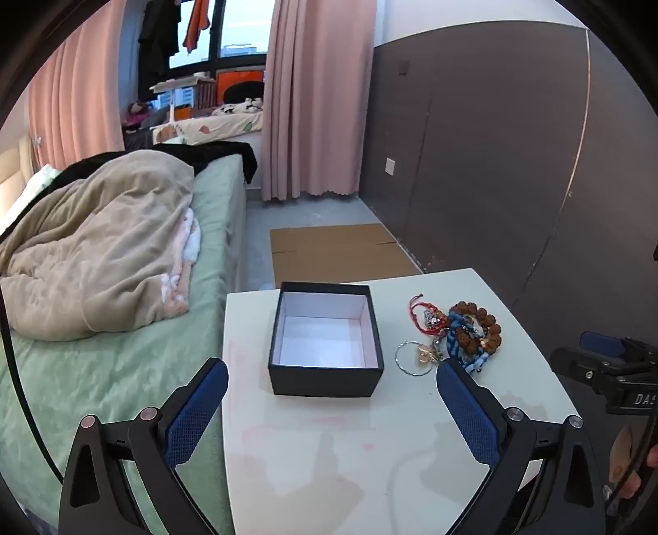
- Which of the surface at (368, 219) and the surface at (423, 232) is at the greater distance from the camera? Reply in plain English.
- Measured from the camera, the farther of the surface at (368, 219) and the surface at (423, 232) is the surface at (368, 219).
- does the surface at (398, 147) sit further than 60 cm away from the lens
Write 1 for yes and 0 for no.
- 1
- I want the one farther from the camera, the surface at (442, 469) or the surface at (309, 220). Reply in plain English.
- Between the surface at (442, 469) and the surface at (309, 220), the greater distance from the camera belongs to the surface at (309, 220).
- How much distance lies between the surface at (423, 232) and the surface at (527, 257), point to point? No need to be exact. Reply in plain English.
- As the crow flies, the surface at (423, 232) to the surface at (527, 257) is 58 cm.
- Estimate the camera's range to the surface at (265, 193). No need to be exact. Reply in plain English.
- In camera coordinates, the surface at (265, 193) has a depth of 153 cm.
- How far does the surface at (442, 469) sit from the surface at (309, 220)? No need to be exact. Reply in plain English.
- The surface at (309, 220) and the surface at (442, 469) sit about 145 cm from each other.
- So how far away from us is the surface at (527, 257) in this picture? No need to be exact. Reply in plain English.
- Relative to the camera, the surface at (527, 257) sits at a depth of 59 cm.
